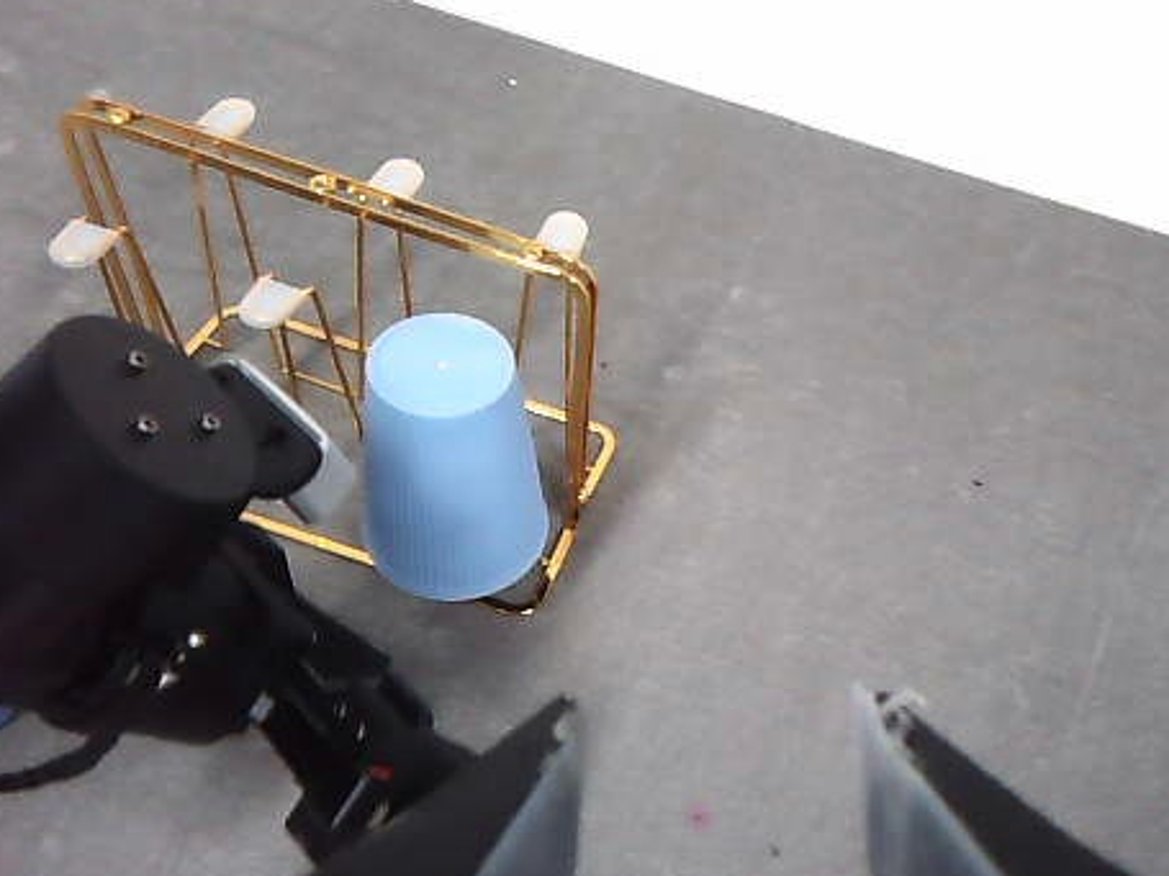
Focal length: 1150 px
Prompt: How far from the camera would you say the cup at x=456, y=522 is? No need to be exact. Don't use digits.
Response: Forty-seven centimetres

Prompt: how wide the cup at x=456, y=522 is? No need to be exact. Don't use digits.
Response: Seven centimetres

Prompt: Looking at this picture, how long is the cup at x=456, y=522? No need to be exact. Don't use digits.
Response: Twelve centimetres

